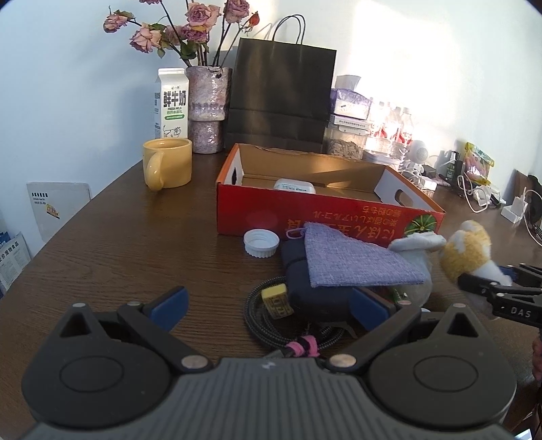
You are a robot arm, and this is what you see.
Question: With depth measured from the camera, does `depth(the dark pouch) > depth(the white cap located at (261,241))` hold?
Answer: no

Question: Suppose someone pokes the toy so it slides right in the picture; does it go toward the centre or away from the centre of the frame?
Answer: away from the centre

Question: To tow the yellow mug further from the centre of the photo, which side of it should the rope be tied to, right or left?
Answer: left

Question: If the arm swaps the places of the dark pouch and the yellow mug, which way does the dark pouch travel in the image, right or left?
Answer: left

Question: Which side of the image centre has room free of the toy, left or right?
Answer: left

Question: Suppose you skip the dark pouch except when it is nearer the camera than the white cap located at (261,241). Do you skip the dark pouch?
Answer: no

